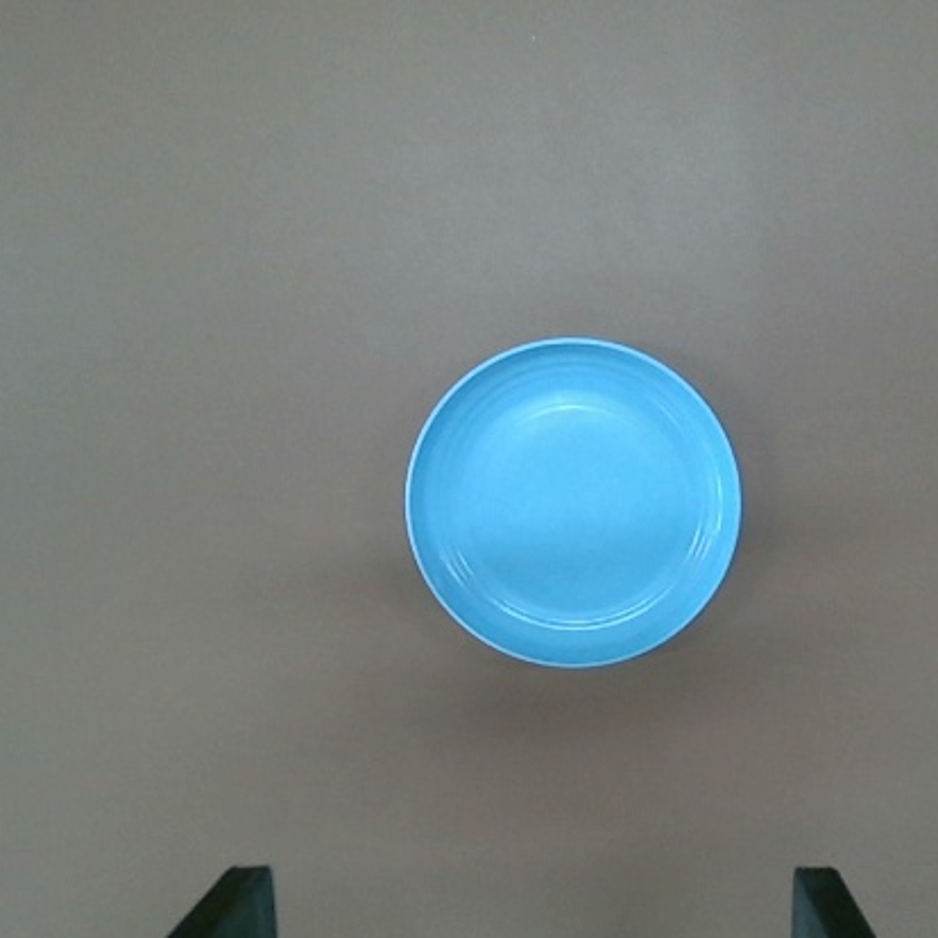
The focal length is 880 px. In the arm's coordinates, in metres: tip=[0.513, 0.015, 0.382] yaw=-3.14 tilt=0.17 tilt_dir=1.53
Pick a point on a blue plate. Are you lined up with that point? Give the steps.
Blue plate: pixel (572, 499)
Going straight down, the gripper lands at: (578, 492)
Error right in the picture ≈ -0.005 m
Error up in the picture ≈ -0.005 m
Picture right, in the arm's axes = (cos(yaw), sin(yaw)) = (cos(-3.14), sin(-3.14)) = (-1.000, -0.002)
Picture up, in the arm's axes = (-sin(yaw), cos(yaw)) = (0.002, -1.000)
Move = error right × picture right + error up × picture up = -0.005 × (-1.000, -0.002) + (-0.005) × (0.002, -1.000) = (0.005, 0.005) m
Goal = tip + move = (0.513, 0.015) + (0.005, 0.005) = (0.518, 0.020) m
Distance to move = √(0.005² + 0.005²) = 0.007 m
Lined up (within 0.02 m)? 0.007 < 0.02, so yes
